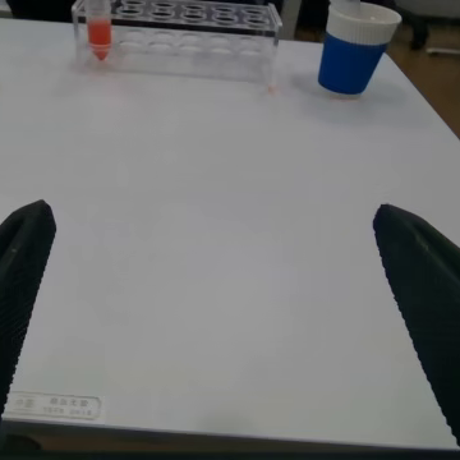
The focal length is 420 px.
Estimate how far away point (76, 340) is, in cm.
24.6
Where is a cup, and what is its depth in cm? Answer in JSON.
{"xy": [360, 30], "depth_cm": 43.6}
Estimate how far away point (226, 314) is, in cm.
26.6
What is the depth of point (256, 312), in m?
0.269
